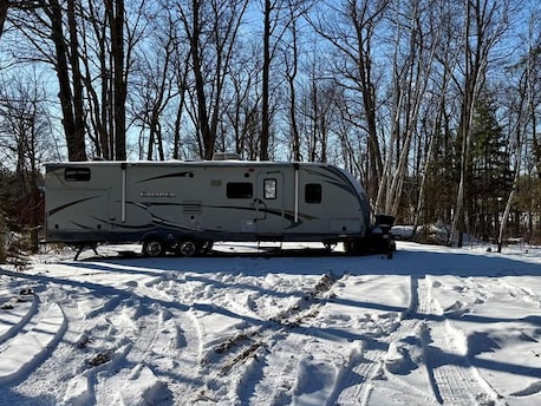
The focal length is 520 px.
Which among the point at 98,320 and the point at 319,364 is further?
the point at 98,320

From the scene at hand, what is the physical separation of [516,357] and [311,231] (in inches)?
364

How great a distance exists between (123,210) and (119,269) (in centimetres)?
298

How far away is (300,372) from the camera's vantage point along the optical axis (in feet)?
14.9

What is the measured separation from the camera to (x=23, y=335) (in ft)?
18.1

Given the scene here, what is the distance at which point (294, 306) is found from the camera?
7.36m

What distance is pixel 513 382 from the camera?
4357 mm

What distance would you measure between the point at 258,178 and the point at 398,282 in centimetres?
576

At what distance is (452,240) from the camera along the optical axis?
2133 cm

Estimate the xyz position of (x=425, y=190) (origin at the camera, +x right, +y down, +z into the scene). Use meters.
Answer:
(6.58, -0.53, 22.13)

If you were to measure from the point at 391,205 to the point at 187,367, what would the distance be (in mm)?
18503

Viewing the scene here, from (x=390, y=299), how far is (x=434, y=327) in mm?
1683

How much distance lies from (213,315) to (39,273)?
5058 millimetres

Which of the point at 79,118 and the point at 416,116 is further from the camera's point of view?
the point at 416,116

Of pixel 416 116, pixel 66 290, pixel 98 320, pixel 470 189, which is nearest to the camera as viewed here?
pixel 98 320

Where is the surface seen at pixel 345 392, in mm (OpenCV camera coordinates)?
(590, 1493, 4150)

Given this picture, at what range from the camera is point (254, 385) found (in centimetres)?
429

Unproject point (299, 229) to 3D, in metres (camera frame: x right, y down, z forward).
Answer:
(0.78, 0.72, 14.13)

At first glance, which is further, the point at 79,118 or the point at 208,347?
the point at 79,118

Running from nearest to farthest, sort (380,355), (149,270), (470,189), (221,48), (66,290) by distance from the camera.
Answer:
(380,355), (66,290), (149,270), (221,48), (470,189)

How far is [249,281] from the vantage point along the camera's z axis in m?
9.51

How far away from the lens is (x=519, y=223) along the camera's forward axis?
131 ft

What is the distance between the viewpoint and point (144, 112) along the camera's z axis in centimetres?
3419
